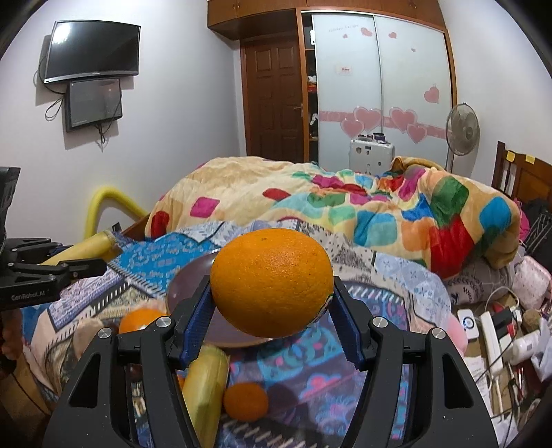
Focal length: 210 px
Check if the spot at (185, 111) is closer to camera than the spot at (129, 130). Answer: No.
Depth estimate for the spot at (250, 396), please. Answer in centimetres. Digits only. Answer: 12.7
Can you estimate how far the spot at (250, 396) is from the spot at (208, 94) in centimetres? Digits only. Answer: 245.1
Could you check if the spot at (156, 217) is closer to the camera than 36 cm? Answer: No.
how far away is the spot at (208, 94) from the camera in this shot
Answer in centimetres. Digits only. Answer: 189.5
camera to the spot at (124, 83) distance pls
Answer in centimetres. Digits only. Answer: 94.6
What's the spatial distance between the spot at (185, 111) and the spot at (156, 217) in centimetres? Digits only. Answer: 142.3
